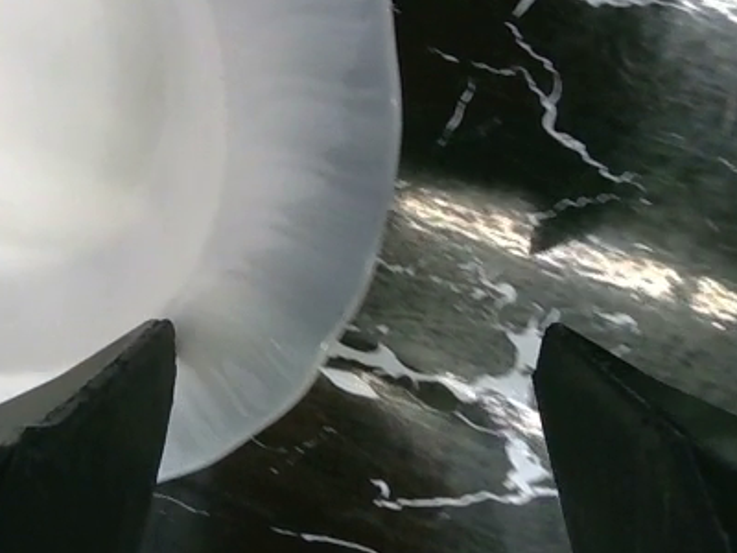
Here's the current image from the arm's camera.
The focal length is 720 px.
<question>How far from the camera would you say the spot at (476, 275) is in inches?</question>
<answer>From where the picture was taken, the spot at (476, 275) is about 6.8 inches away.</answer>
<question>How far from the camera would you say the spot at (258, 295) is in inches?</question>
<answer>From where the picture was taken, the spot at (258, 295) is about 5.6 inches away.</answer>
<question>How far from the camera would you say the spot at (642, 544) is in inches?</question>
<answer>From where the picture was taken, the spot at (642, 544) is about 3.7 inches away.</answer>
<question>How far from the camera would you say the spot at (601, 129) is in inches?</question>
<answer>From where the picture was taken, the spot at (601, 129) is about 5.9 inches away.</answer>
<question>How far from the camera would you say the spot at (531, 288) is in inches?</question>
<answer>From where the picture was taken, the spot at (531, 288) is about 6.8 inches away.</answer>
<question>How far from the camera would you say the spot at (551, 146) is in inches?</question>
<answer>From where the picture was taken, the spot at (551, 146) is about 6.0 inches away.</answer>
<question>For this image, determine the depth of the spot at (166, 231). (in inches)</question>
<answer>Looking through the camera, the spot at (166, 231) is about 6.3 inches away.</answer>
